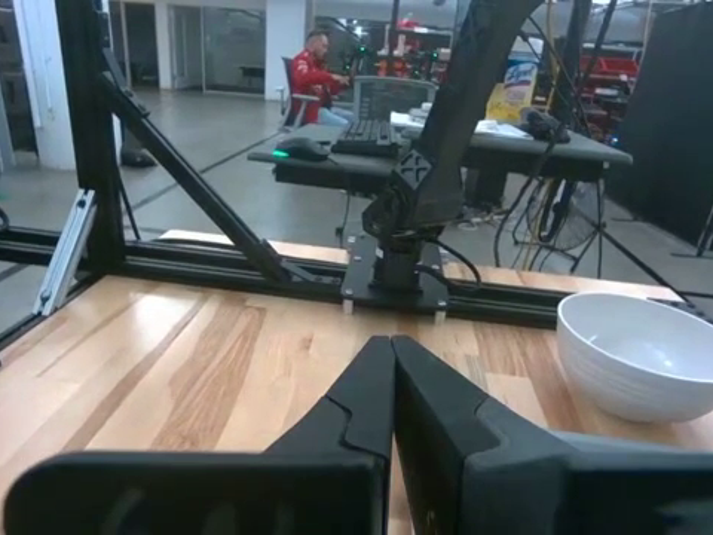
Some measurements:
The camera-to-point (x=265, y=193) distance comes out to 3.5m.
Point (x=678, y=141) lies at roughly 3.7m from the camera.
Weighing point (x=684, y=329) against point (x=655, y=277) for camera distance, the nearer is point (x=684, y=329).
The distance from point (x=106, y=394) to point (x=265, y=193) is 3.2m.
